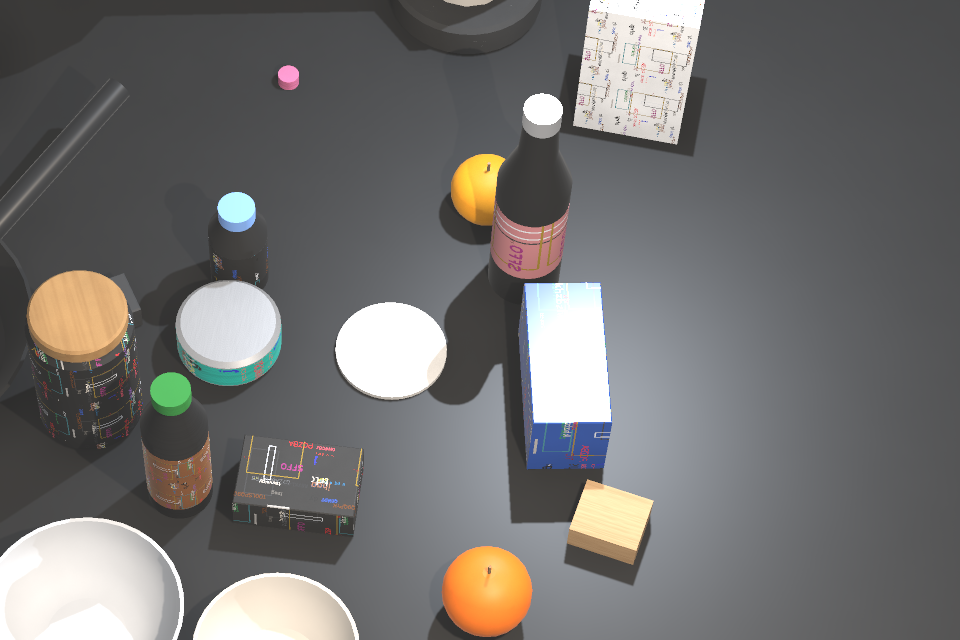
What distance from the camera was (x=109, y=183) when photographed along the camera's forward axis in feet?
7.206

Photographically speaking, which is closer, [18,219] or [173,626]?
[173,626]

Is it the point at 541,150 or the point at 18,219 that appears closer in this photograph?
the point at 541,150

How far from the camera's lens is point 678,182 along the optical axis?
222.7 cm

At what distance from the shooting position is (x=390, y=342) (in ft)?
6.961

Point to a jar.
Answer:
[84, 359]

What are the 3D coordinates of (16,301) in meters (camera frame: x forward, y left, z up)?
(2.095, 0.375, 0.015)

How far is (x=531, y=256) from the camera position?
2.091m

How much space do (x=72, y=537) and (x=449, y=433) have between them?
314mm

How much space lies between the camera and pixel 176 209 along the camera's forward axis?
2.186 metres

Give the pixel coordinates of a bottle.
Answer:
(176, 448)

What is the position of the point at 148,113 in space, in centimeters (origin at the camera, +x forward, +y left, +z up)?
(223.8, 28.7, 17.9)

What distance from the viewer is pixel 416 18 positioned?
226.9 cm

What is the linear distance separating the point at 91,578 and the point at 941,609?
2.168 ft

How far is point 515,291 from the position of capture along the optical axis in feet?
7.012

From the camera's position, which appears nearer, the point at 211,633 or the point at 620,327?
the point at 211,633

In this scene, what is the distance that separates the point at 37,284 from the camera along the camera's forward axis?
2.139 metres

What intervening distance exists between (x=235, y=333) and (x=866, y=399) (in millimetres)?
518

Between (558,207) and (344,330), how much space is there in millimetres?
215
